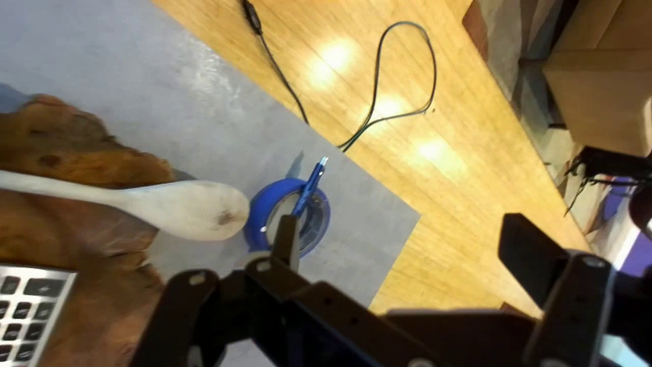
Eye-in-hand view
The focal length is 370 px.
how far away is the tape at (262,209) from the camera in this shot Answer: 0.41 m
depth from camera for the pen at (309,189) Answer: 0.44 m
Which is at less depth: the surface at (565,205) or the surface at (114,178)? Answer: The surface at (114,178)
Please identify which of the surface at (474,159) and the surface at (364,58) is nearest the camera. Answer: The surface at (364,58)
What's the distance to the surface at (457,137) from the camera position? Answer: 1.81 m
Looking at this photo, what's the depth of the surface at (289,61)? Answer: 1.16 m
